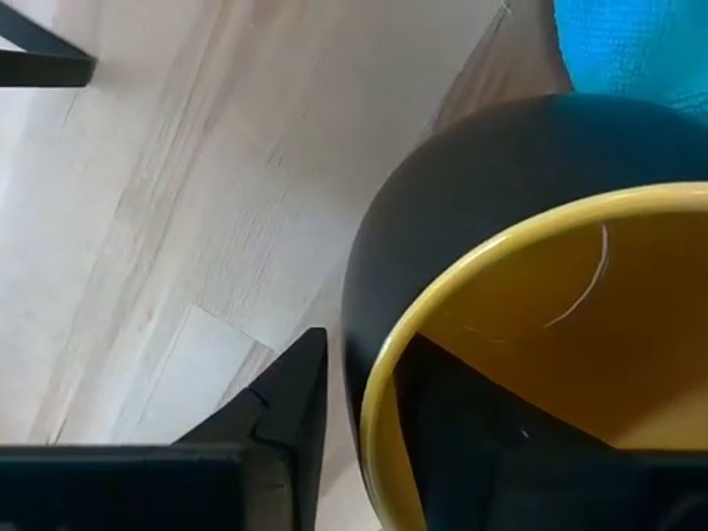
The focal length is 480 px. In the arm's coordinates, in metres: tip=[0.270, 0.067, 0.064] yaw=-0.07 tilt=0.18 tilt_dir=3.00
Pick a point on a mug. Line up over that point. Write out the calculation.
Mug: at (568, 300)
Going straight down, the gripper lands at: (368, 353)
Offset right in the image ≈ 0.065 m
Offset up in the image ≈ -0.011 m (measured parallel to the ground, though from here the point appears above the landing spot)
Image right, in the arm's axes = (cos(yaw), sin(yaw)) = (cos(-0.07), sin(-0.07)) = (0.998, -0.070)
Image up, in the arm's axes = (-sin(yaw), cos(yaw)) = (0.070, 0.998)
Move = offset right × image right + offset up × image up = 0.065 × (0.998, -0.070) + (-0.011) × (0.070, 0.998) = (0.064, -0.016) m
Target = tip + move = (0.270, 0.067) + (0.064, -0.016) = (0.334, 0.051) m
Length of the move = √(0.064² + (-0.016)²) = 0.066 m
Lined up before the move (within 0.02 m)? 0.066 ≥ 0.02, so no
